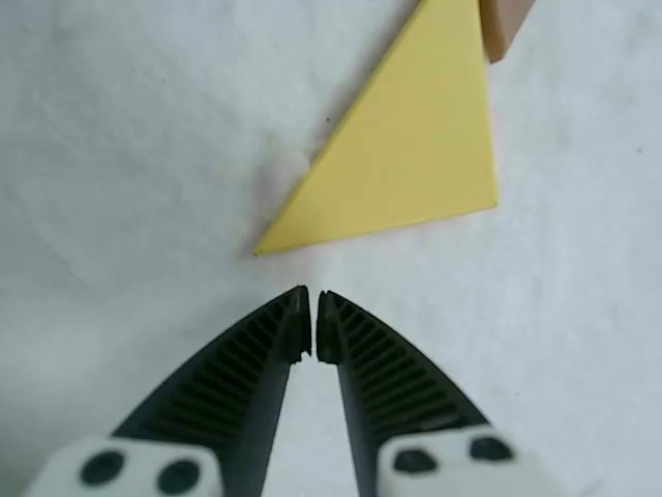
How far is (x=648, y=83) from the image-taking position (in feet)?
0.503

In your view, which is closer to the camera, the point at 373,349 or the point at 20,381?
the point at 373,349

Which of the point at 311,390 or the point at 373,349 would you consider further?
the point at 311,390

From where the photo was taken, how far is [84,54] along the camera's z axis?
0.132 metres

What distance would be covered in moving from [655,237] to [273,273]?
0.429ft

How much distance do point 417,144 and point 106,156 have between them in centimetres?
9.1

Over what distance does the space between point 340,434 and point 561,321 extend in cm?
8.5

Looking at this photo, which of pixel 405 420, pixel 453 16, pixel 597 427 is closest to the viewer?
pixel 405 420

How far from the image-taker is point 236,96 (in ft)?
0.452

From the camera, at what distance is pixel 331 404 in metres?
0.157

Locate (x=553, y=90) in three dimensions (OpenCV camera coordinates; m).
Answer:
(0.072, -0.048, 0.149)

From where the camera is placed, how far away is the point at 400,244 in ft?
0.497

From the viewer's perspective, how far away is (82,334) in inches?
5.57

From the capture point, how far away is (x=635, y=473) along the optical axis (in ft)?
0.580

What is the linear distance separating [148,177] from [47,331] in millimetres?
55

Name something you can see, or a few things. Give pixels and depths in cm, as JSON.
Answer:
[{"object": "yellow triangle", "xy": [414, 155], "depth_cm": 14.2}]

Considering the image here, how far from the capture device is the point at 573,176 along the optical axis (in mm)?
155

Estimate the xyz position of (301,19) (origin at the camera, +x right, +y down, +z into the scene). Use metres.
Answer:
(-0.007, -0.064, 0.136)
